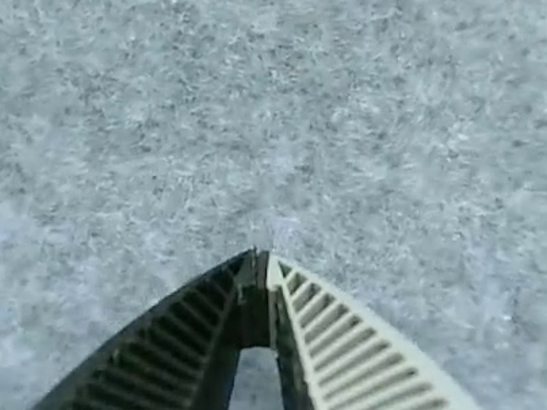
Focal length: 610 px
1. Please report the distance between the lens and the surface at (268, 248). Report lengths in mm. Roughly is fine.
about 125 millimetres
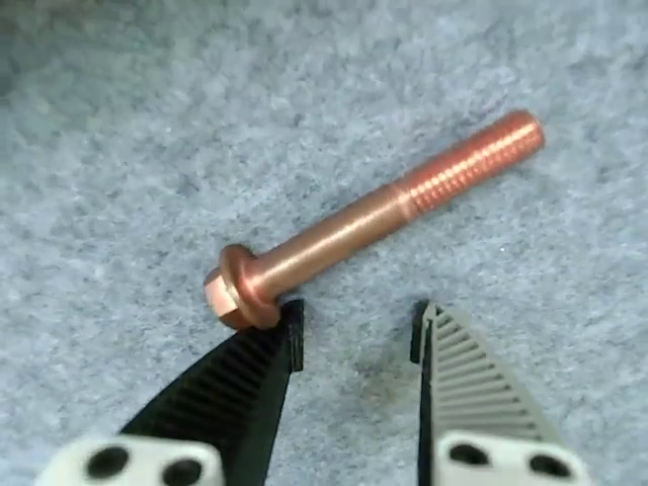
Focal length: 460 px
2. Please report the distance between the lens and the surface at (387, 464). Report lengths in mm. Roughly is fine.
about 177 millimetres
